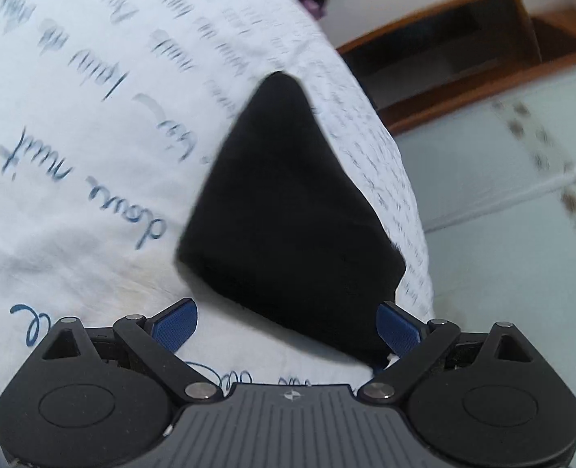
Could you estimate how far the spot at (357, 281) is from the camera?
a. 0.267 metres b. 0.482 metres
a
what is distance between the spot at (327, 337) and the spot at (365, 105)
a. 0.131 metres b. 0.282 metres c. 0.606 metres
c
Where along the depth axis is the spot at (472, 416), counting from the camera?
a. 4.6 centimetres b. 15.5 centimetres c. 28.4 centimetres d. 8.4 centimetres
a
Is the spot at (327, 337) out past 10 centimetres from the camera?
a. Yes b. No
a
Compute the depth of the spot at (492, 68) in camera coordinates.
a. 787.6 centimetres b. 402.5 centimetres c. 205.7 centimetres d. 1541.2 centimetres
c
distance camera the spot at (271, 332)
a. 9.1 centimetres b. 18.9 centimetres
b
